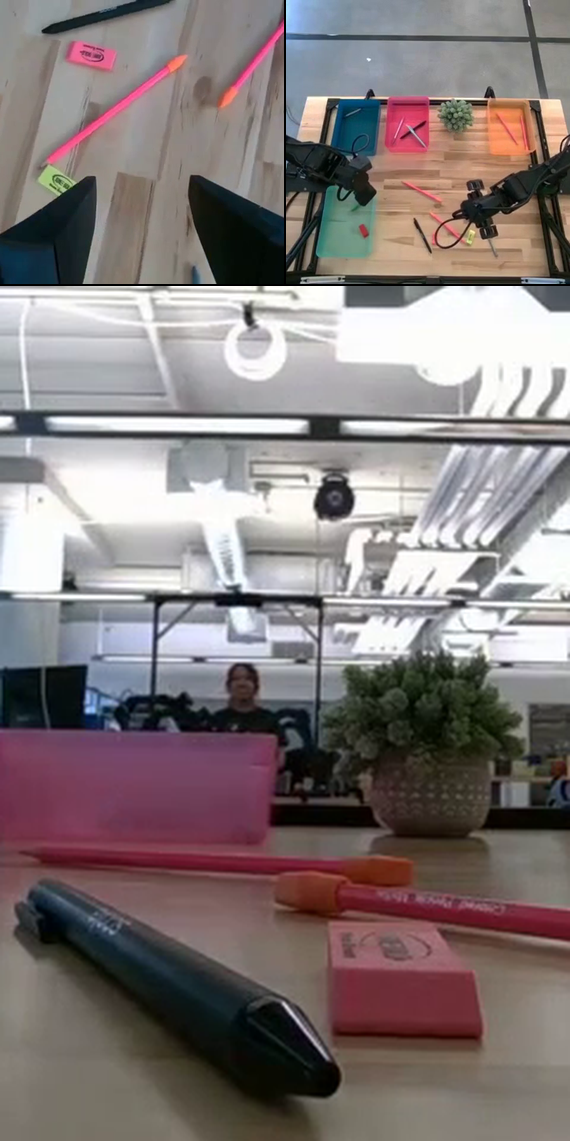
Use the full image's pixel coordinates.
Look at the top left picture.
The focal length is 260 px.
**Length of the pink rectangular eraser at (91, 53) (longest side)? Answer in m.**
0.051 m

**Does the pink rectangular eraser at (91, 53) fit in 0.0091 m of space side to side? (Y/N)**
N

